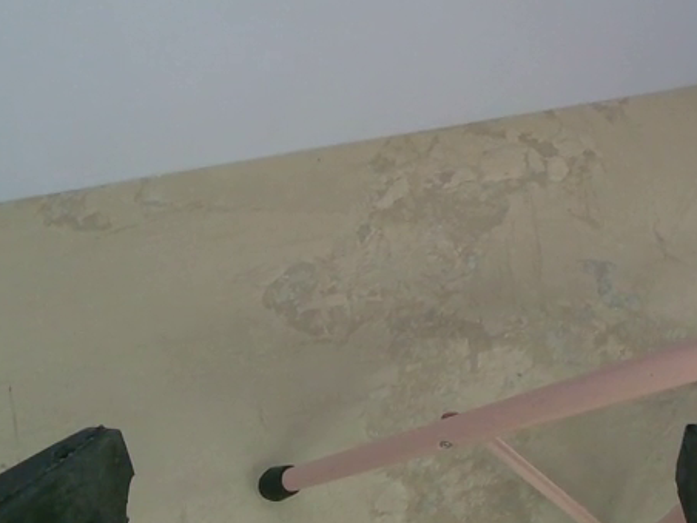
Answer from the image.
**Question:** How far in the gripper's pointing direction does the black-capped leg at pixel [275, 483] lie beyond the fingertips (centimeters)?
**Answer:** Roughly 18.8 centimeters.

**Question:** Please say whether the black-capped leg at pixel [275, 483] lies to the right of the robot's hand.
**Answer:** No

